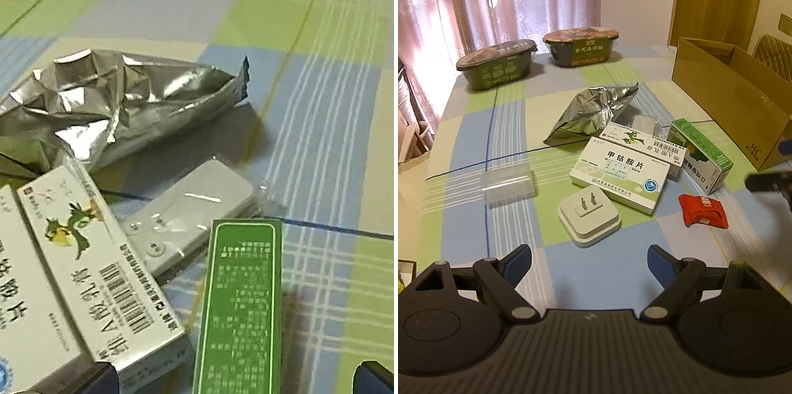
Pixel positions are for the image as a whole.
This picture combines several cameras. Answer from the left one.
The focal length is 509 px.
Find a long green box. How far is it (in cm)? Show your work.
Location: (238, 356)
Edges: (196, 353), (281, 357)
Apparent size = √((281 − 196)² + (357 − 353)²) = 85 px
Real size ≈ 3.0 cm
Distance = focal length × real size ÷ apparent size = 509 × 3.0 ÷ 85 = 18.0 cm
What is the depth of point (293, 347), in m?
0.237
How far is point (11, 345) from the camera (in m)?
0.205
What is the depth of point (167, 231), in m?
0.264
